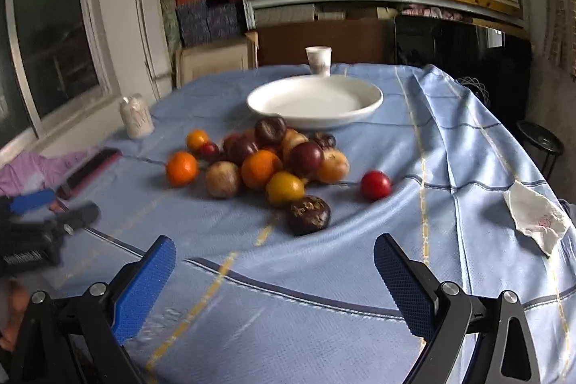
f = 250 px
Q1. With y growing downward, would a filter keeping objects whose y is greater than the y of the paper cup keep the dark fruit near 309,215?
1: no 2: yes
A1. 2: yes

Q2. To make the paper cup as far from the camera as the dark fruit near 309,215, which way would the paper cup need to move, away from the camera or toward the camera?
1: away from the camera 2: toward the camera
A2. 2: toward the camera

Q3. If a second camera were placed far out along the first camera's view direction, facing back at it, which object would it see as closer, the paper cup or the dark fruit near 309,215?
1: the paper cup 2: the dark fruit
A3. 1: the paper cup

